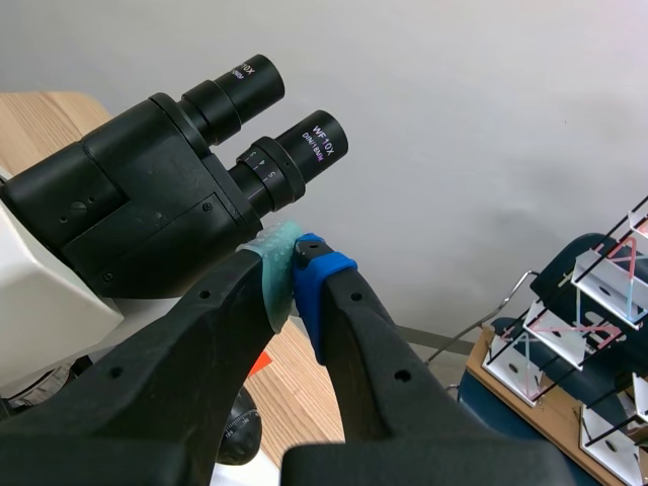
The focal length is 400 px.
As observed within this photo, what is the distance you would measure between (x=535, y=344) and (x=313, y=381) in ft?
2.826

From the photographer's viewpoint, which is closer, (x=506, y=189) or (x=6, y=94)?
(x=6, y=94)

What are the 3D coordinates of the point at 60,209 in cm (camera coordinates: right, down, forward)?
(-10.4, -1.2, 15.0)

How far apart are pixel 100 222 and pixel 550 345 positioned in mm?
1016

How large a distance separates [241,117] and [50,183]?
0.314 ft

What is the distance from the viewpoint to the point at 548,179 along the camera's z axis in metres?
1.105

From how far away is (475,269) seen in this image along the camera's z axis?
1326 millimetres

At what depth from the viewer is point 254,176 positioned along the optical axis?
7.32 inches

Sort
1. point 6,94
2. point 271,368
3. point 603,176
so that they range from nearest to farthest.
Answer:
point 271,368 → point 6,94 → point 603,176

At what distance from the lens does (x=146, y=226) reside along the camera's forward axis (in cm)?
16.2

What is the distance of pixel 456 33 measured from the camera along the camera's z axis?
0.875 m

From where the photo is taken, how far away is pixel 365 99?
98.0 centimetres

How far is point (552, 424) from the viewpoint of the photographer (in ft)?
3.216

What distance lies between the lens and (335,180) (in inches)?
44.76

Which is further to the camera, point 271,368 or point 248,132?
point 248,132

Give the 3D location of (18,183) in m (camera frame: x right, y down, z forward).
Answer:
(-0.117, -0.021, 0.147)

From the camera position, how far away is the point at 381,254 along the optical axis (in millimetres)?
1323

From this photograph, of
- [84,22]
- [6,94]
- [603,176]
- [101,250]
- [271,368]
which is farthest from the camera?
[603,176]

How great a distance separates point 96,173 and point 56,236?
28 mm

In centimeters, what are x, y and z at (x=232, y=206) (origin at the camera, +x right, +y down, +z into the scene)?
(-4.3, -1.5, 17.3)

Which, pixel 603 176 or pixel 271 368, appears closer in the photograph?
pixel 271 368

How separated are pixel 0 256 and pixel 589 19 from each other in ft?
3.650

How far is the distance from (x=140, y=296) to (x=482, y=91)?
99.4 centimetres
